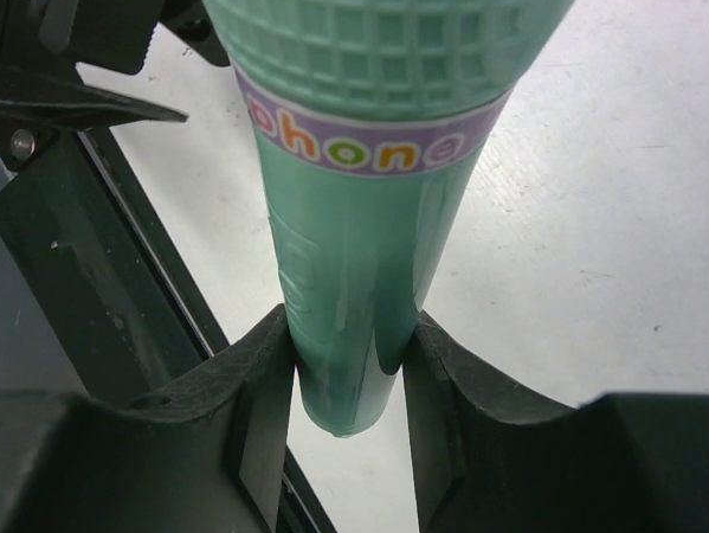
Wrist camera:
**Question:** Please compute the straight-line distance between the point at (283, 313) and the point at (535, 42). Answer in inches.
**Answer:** 3.9 in.

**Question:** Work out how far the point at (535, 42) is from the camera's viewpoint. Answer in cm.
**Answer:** 5.3 cm.

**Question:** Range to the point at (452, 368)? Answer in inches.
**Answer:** 3.7 in.

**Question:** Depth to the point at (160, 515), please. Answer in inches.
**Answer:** 2.1 in.

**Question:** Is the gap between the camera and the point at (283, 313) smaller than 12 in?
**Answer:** Yes.

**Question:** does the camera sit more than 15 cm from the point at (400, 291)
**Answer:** No.

